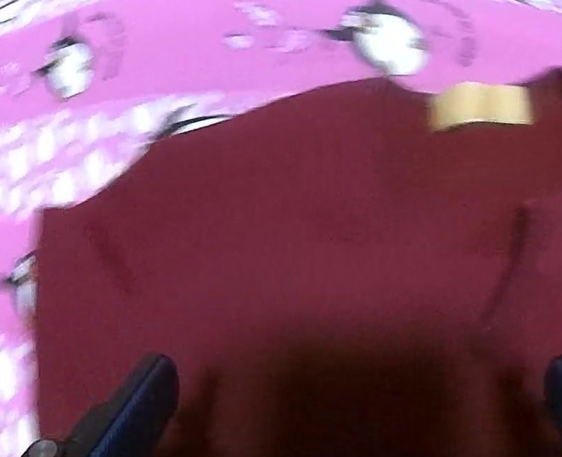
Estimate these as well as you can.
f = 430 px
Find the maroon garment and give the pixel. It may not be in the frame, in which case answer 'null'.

(341, 237)

